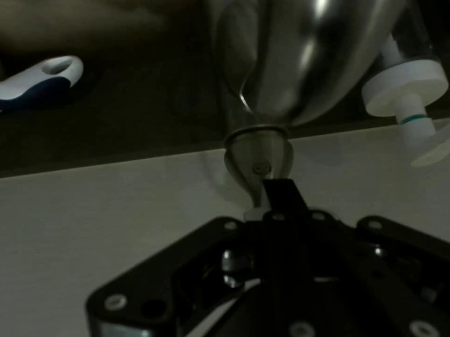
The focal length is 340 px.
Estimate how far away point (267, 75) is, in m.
0.108
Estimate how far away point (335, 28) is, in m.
0.078
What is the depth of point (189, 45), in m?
0.348
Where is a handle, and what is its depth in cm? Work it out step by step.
Pixel: (38, 83)
Opposite edges: (16, 74), (24, 107)
Size in the image = √((24 − 16)² + (107 − 74)²) = 34 px
Physical size ≈ 2.9 cm
Distance from the camera = focal length × physical size / size in the image = 340 × 2.9 / 34 = 29.0 cm
